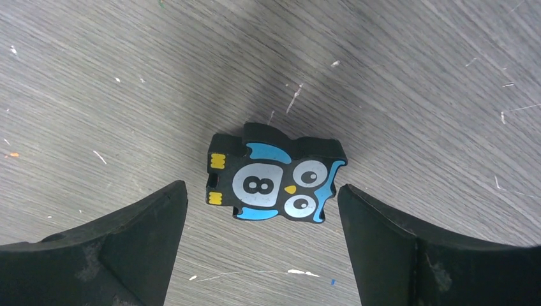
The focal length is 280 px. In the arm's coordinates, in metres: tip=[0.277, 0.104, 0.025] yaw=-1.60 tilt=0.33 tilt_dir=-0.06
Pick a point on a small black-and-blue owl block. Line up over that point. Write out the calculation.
Small black-and-blue owl block: pixel (275, 182)
Where the gripper would land: (261, 189)
Offset right in the picture ≈ 0.007 m
Offset up in the picture ≈ 0.008 m
Picture right, in the arm's axes = (cos(yaw), sin(yaw)) = (cos(-1.60), sin(-1.60)) = (-0.029, -1.000)
Picture up, in the arm's axes = (-sin(yaw), cos(yaw)) = (1.000, -0.029)
Move = offset right × picture right + offset up × picture up = 0.007 × (-0.029, -1.000) + 0.008 × (1.000, -0.029) = (0.008, -0.007) m
New position = tip + move = (0.277, 0.104) + (0.008, -0.007) = (0.285, 0.097) m
Distance to move = √(0.008² + (-0.007)²) = 0.011 m
Lined up before the move (within 0.02 m)? 0.011 < 0.02, so yes
